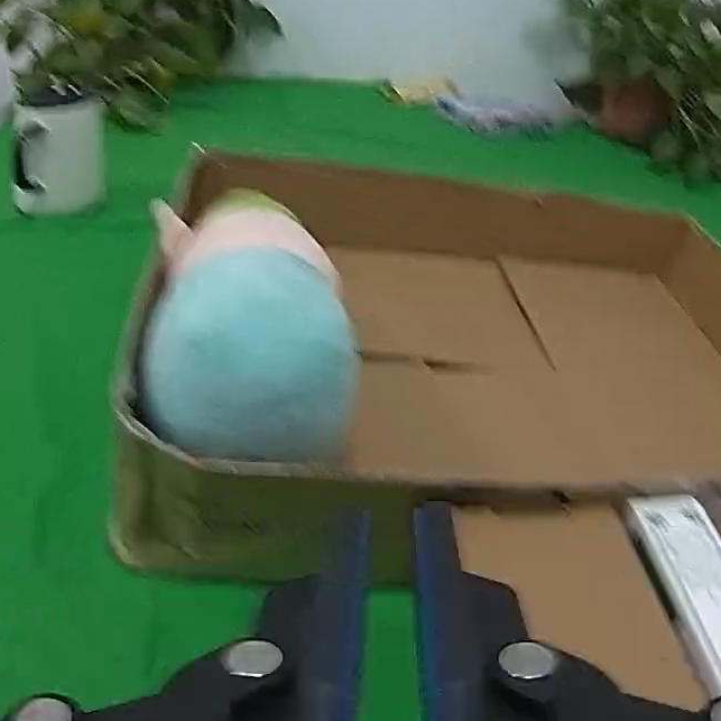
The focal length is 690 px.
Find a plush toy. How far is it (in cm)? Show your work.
Position in the image: (251, 362)
Opposite edges: (150, 322), (351, 330)
Size in the image = √((351 − 150)² + (330 − 322)²) = 201 px
Actual size ≈ 9.5 cm
Depth = focal length × actual size / size in the image = 690 × 9.5 / 201 = 32.6 cm
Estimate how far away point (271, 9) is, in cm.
118.7
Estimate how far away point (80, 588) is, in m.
0.300
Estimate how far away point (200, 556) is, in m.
0.306
